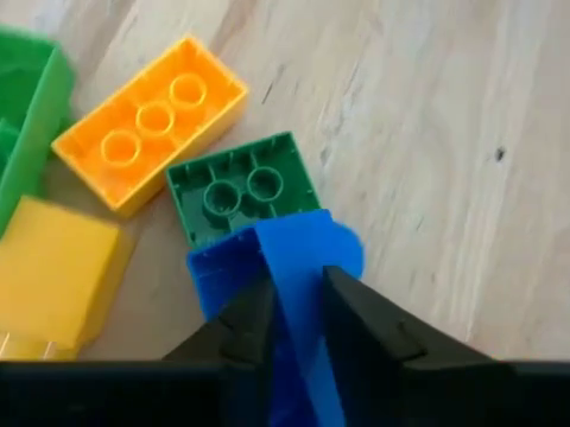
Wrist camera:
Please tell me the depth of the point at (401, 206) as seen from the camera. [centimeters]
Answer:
16.3 cm
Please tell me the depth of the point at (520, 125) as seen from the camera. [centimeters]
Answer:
18.2 cm
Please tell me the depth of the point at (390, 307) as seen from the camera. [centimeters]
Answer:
7.8 cm
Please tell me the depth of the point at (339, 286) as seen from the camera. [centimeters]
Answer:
9.0 cm
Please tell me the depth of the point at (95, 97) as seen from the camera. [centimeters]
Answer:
14.3 cm
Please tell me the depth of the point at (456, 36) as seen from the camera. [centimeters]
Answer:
18.1 cm
